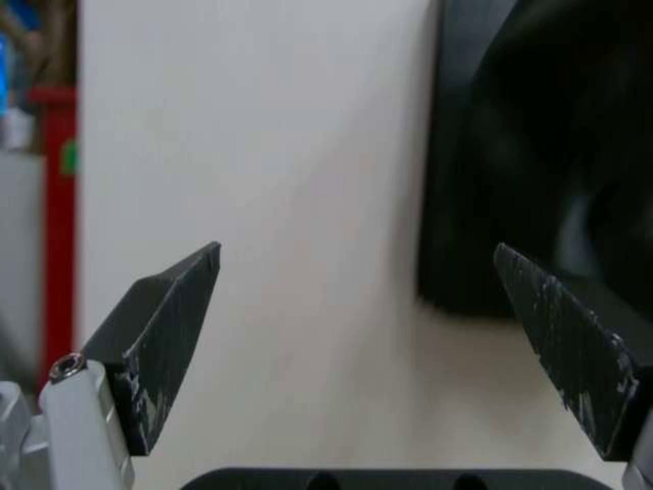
1. Which would the camera see as farther away: the spot at (x=314, y=386) or the spot at (x=500, y=167)?
the spot at (x=314, y=386)
2. What's the distance to the spot at (x=329, y=342) from the camera position (cm)?
about 41.0 centimeters
3. Is the spot at (x=387, y=86) less than 60 centimeters away from where the picture was taken?
yes
4. I want to know how far the spot at (x=118, y=78) is from the camera. (in cm)
about 39.3 centimeters
5. What's the depth of the spot at (x=173, y=143) in this frame (cm)?
about 39.5 centimeters
6. is the spot at (x=335, y=442) further away than 70 centimeters from cam
no
